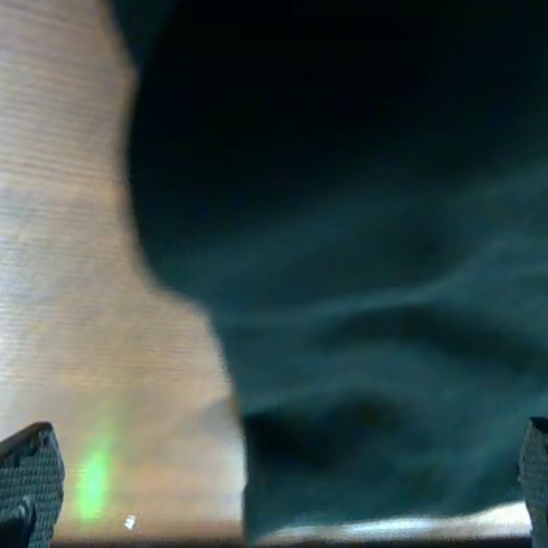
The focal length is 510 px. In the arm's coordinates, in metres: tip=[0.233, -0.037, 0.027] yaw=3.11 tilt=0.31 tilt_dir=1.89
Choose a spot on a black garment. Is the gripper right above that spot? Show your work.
Black garment: at (460, 176)
Going straight down, the gripper lands at: (274, 301)
Offset right in the picture ≈ 0.039 m
Offset up in the picture ≈ 0.033 m
Picture right, in the arm's axes = (cos(yaw), sin(yaw)) = (cos(3.11), sin(3.11)) = (-1.000, 0.032)
Picture up, in the arm's axes = (-sin(yaw), cos(yaw)) = (-0.032, -1.000)
Move = offset right · picture right + offset up · picture up = 0.039 · (-1.000, 0.032) + 0.033 · (-0.032, -1.000) = (-0.040, -0.032) m
Goal = tip + move = (0.233, -0.037) + (-0.040, -0.032) = (0.193, -0.069) m
Length of the move = √((-0.040)² + (-0.032)²) = 0.051 m
Lined up (within 0.02 m)? 0.051 ≥ 0.02, so no
